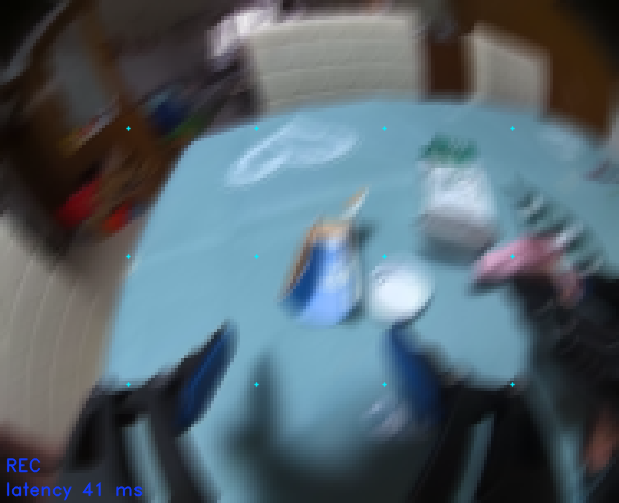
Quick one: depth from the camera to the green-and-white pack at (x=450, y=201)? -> around 14.1 cm
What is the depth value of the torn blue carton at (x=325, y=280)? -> around 16.5 cm
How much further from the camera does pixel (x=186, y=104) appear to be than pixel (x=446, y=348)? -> around 209.8 cm
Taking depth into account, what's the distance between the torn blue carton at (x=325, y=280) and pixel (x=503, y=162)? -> around 28.3 cm
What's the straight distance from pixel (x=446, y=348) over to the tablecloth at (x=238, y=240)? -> around 18.2 cm
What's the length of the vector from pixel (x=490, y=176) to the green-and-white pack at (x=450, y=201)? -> around 13.9 cm
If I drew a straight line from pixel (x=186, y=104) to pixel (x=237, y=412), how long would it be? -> around 315.6 cm
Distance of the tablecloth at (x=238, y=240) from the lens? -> around 20.6 cm
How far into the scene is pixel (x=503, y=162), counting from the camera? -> around 22.1 cm
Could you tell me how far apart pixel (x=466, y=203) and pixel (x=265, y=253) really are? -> around 15.9 cm
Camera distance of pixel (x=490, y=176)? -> around 20.7 cm
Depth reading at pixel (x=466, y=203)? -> around 14.1 cm
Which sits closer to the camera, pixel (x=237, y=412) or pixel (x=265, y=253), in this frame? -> pixel (x=237, y=412)
